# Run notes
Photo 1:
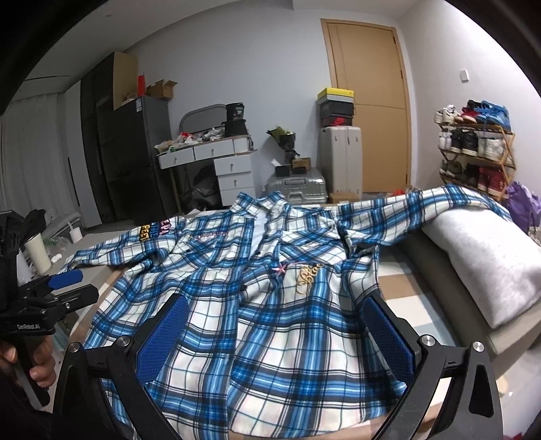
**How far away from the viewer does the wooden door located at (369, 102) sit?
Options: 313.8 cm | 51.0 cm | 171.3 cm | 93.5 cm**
171.3 cm

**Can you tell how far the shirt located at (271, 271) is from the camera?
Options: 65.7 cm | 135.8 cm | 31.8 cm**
31.8 cm

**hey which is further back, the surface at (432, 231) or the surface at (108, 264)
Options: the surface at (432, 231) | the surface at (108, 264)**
the surface at (108, 264)

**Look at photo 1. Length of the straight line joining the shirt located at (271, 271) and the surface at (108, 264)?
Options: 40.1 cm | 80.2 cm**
40.1 cm

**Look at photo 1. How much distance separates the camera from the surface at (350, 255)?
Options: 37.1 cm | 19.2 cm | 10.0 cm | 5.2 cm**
37.1 cm

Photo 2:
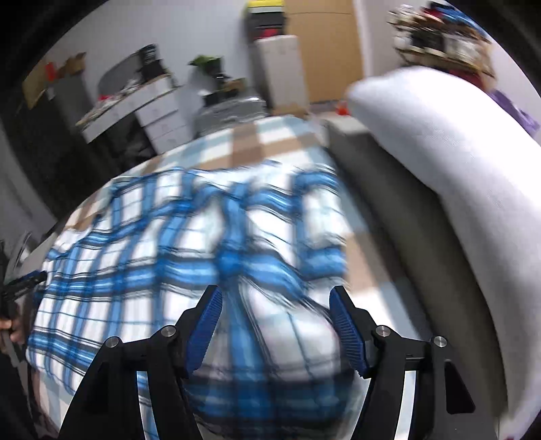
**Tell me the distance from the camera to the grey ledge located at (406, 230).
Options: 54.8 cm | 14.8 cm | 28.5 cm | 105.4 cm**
14.8 cm

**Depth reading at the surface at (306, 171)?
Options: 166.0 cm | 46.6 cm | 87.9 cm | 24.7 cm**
24.7 cm

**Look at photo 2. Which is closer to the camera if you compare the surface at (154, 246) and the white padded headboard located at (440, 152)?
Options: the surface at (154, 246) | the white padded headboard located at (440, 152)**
the white padded headboard located at (440, 152)

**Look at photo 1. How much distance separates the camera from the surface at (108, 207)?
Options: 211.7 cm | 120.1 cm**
211.7 cm

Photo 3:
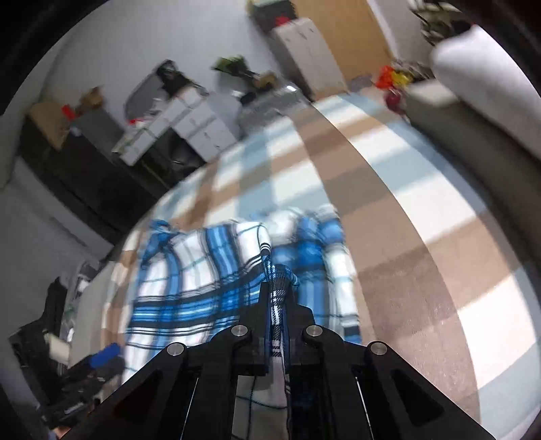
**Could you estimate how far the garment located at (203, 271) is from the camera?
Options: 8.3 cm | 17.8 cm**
17.8 cm

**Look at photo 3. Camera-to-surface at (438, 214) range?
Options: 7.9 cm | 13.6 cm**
13.6 cm

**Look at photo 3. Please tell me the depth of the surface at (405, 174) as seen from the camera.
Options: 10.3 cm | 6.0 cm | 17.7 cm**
17.7 cm

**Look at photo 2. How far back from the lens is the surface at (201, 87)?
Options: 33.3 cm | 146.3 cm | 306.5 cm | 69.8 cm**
146.3 cm

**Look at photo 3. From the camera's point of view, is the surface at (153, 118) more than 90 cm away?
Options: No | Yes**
Yes

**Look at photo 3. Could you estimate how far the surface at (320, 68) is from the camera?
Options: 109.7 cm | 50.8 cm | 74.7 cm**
109.7 cm

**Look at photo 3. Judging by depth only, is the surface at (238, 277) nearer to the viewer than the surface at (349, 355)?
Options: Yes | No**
No

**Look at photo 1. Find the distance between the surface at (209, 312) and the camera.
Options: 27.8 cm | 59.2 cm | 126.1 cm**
27.8 cm

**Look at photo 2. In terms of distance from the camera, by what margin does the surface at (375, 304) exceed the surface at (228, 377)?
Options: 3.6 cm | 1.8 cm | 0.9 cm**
3.6 cm

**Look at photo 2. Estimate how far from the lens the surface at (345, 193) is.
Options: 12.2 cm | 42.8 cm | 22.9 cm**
22.9 cm

